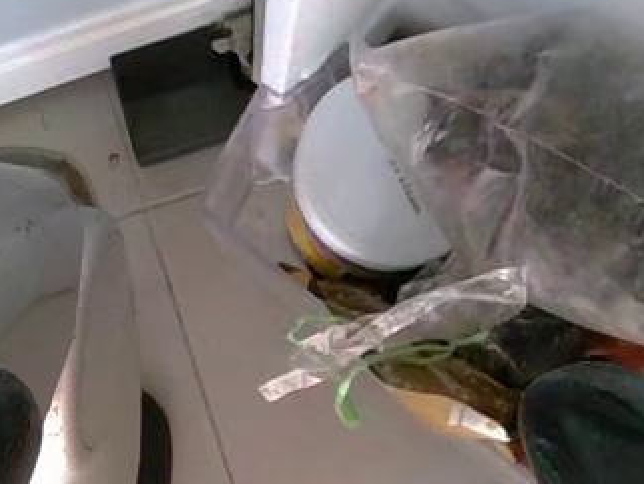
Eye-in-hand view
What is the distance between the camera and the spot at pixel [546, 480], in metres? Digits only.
0.098
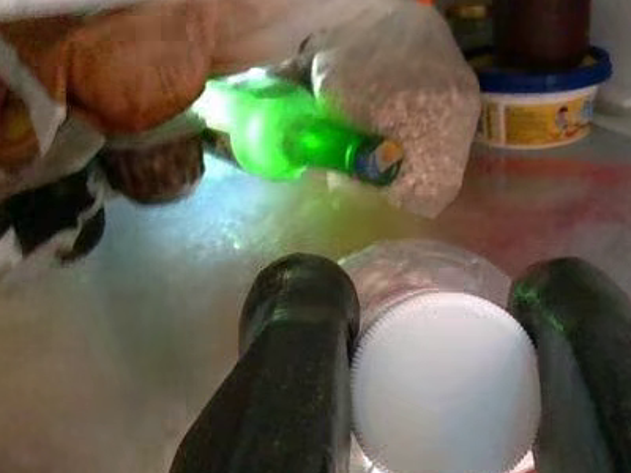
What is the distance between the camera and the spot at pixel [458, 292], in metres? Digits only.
0.091
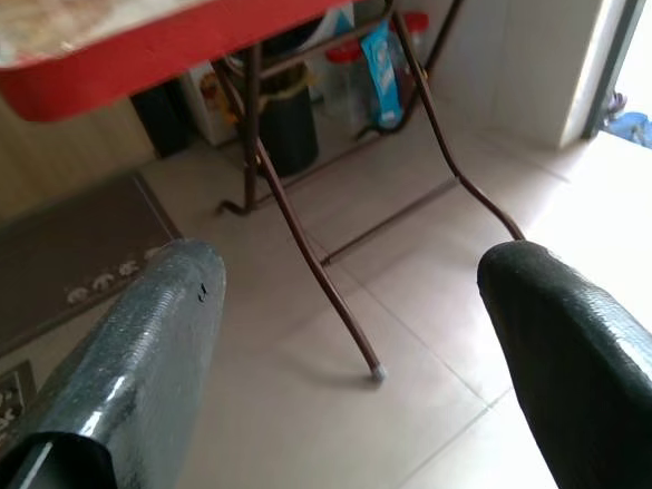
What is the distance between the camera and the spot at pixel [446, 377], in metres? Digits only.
0.818
